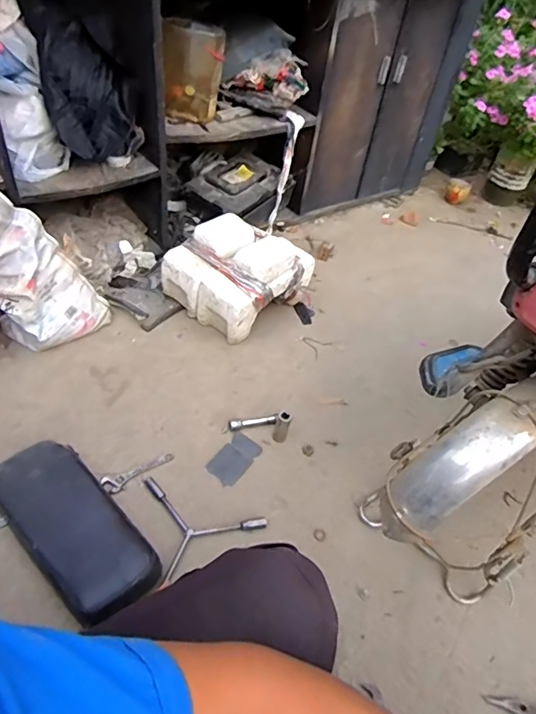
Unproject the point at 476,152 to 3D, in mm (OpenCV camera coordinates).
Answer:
(815, -798, 1867)

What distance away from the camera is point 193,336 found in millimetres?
1165

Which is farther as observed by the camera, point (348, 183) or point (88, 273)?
point (348, 183)

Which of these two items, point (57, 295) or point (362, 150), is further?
point (362, 150)

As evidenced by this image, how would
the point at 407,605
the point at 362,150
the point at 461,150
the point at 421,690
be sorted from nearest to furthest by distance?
the point at 421,690 < the point at 407,605 < the point at 362,150 < the point at 461,150

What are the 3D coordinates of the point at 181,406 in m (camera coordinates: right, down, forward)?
(-0.183, 0.105, 1.013)

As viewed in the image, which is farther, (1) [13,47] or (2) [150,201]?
(2) [150,201]

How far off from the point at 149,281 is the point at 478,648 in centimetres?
106.3

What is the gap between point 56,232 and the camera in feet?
4.038

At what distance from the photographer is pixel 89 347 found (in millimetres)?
1097

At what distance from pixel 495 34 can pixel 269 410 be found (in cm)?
166.1

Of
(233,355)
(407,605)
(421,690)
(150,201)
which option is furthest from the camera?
(150,201)

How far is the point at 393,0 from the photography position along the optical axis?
125.0 centimetres

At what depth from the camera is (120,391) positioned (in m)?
1.028

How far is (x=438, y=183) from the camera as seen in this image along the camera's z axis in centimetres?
190.9

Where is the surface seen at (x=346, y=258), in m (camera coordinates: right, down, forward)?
(0.245, -0.310, 1.497)

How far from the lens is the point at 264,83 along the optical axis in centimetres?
129.5

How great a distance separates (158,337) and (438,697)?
0.872 m

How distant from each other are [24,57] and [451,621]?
1396 mm

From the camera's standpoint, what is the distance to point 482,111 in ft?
5.377

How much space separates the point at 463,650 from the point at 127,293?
103.9 centimetres

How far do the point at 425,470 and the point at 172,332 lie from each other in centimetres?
72.0

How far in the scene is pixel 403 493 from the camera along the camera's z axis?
634 mm
